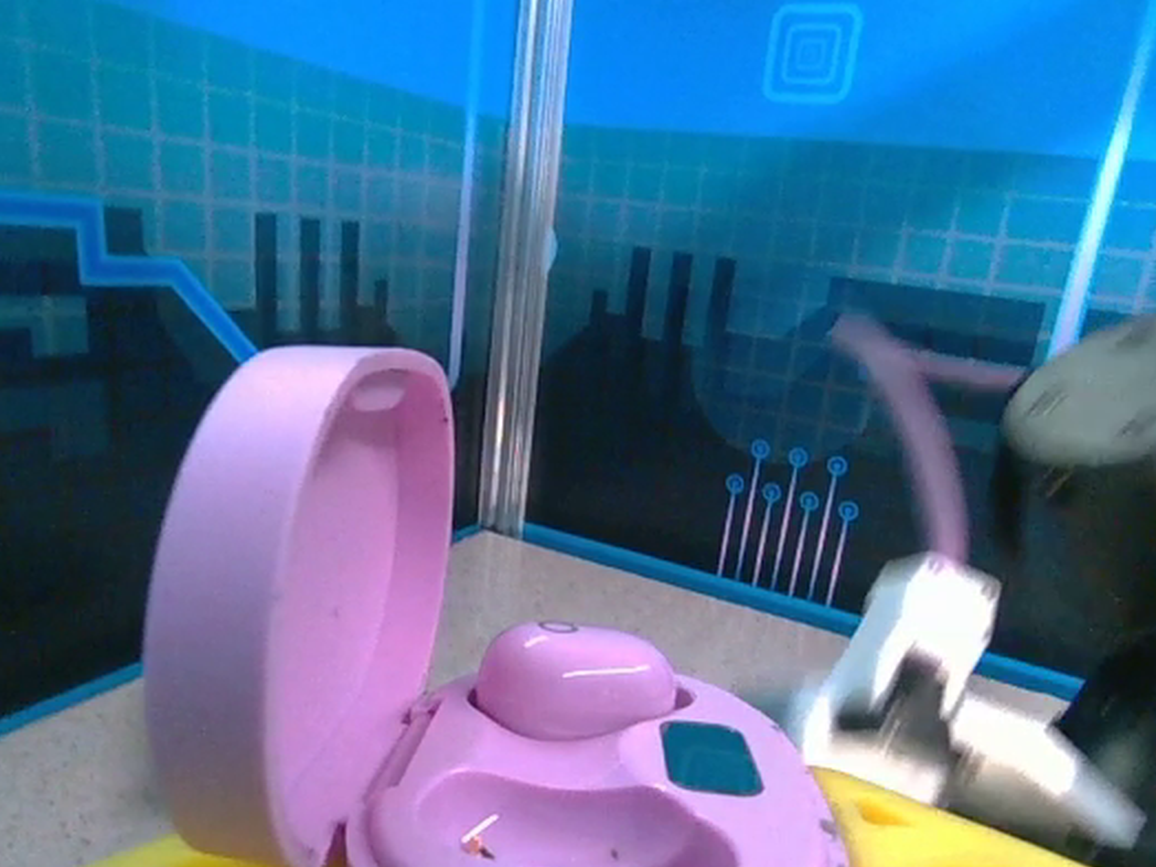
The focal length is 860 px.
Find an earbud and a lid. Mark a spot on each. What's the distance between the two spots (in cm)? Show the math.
Earbud: at (552, 678), depth ≈ 8.0 cm
Lid: at (316, 616), depth ≈ 7.2 cm
Offset in the image plane ≈ 2.1 cm
Depth offset = 8.0 − 7.2 = 0.8 cm
Total distance = √(offset in the image plane² + depth offset²) = √(2.1² + 0.8²) = 2.2 cm
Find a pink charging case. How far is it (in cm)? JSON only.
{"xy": [592, 848], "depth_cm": 6.9}
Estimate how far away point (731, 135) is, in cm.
77.0
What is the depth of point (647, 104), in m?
0.798
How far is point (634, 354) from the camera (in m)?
0.860
